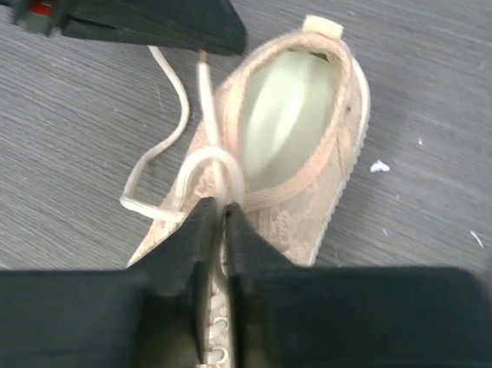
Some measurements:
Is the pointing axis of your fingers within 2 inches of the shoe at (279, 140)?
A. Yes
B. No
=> A. Yes
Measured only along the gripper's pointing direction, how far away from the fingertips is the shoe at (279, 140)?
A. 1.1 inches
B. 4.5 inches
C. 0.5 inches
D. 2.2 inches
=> A. 1.1 inches
